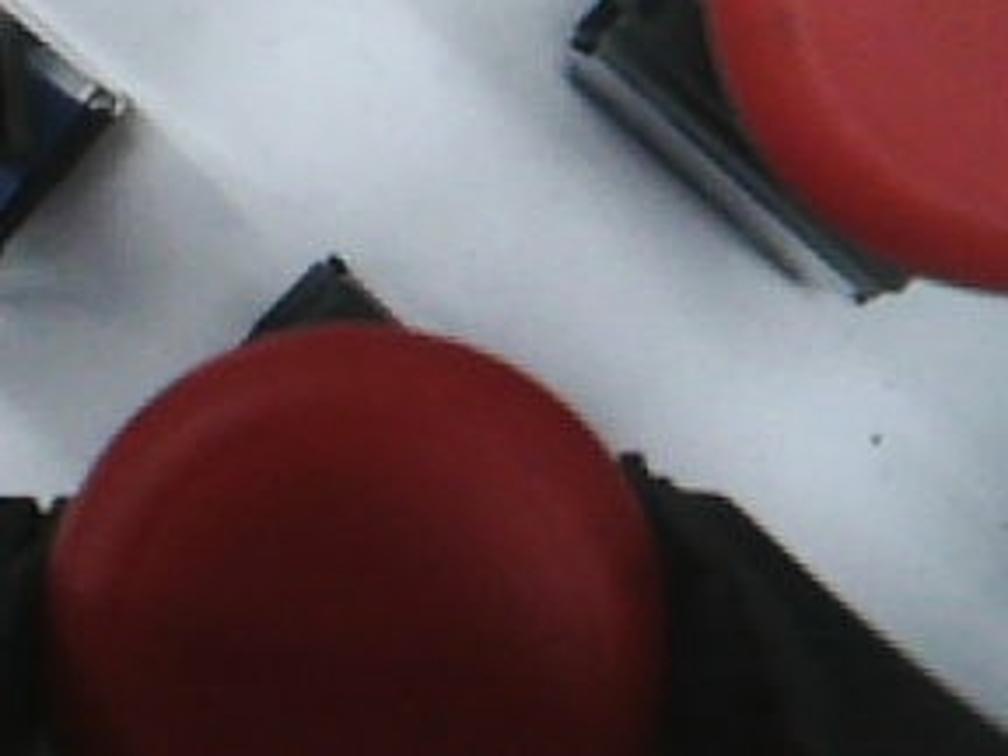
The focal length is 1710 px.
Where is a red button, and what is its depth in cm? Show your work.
Location: (355, 582)
Opposite edges: (50, 649), (663, 649)
Apparent size = 663 - 50 = 613 px
Actual size ~ 3.7 cm
Distance = focal length * actual size / apparent size = 1710 * 3.7 / 613 = 10.3 cm
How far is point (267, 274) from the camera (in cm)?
17.7
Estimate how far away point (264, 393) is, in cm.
10.5
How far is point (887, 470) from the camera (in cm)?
17.4
